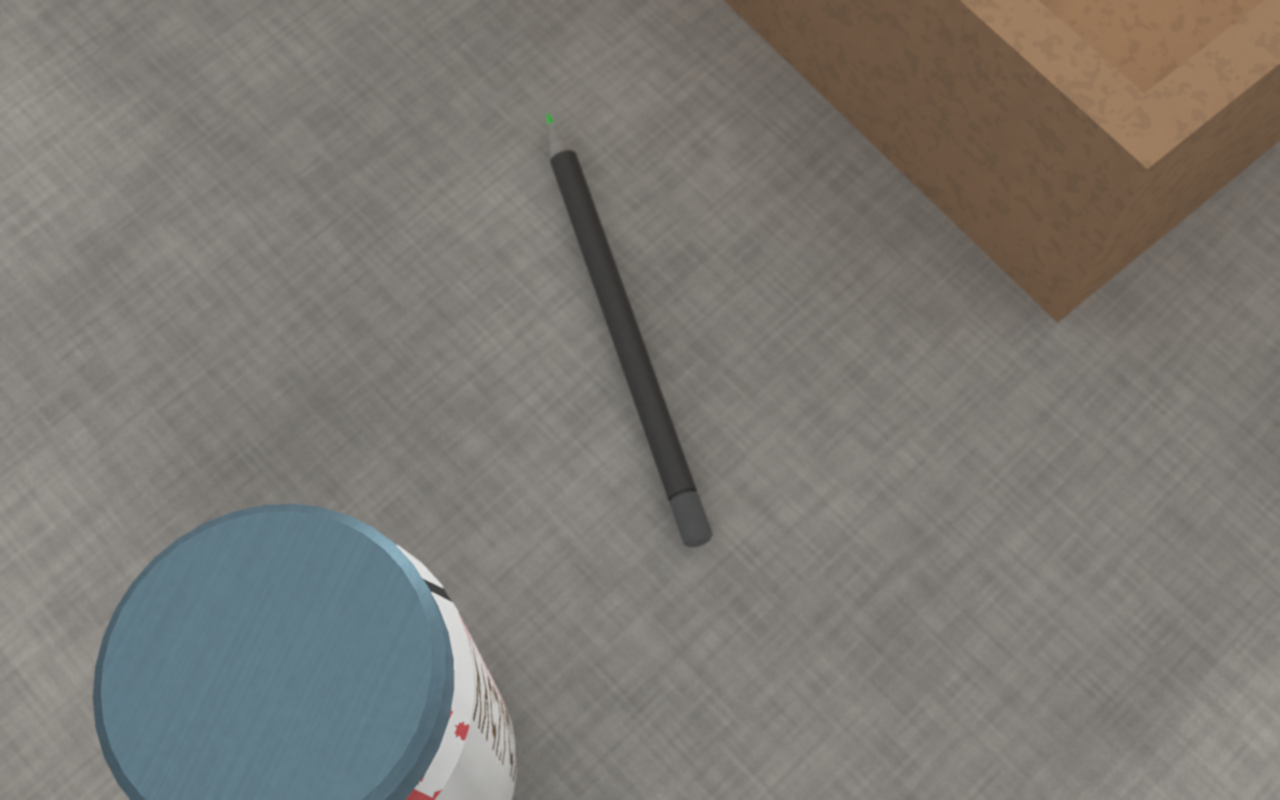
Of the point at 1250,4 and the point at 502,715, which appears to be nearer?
the point at 502,715

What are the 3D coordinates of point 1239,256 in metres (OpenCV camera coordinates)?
(0.156, -0.037, 0.382)

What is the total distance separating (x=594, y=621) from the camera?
0.347 meters

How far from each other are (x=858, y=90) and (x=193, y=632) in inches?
9.03

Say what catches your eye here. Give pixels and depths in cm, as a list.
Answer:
- pen (629, 343): 36.7 cm

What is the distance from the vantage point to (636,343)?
0.367m

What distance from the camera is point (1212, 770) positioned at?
33.3 centimetres

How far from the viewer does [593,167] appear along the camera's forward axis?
395 millimetres

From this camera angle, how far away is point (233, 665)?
235 millimetres

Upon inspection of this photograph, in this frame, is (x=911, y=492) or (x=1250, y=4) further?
(x=1250, y=4)

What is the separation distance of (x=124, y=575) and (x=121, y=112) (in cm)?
13.3

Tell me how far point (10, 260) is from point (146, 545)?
0.091 meters

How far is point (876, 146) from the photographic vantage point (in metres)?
0.395

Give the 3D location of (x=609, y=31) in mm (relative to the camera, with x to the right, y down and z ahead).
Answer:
(-9, -103, 412)

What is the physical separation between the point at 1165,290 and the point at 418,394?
194mm

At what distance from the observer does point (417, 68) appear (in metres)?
0.408

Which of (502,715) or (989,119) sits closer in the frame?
(502,715)

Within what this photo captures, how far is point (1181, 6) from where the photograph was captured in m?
0.409
